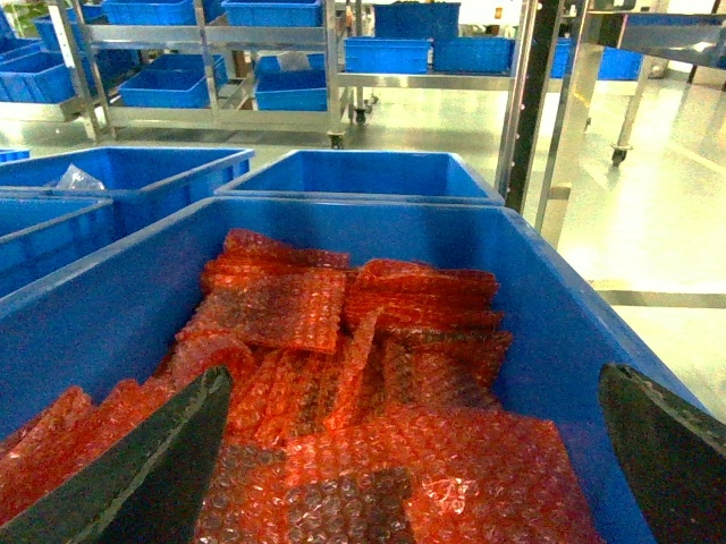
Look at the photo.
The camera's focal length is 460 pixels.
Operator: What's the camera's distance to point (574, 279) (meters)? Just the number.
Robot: 0.303
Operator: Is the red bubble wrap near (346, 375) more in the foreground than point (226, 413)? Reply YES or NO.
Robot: NO
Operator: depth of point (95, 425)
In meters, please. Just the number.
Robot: 0.256
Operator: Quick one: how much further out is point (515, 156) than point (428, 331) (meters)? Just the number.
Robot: 0.346
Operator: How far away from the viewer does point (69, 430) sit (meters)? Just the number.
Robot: 0.251
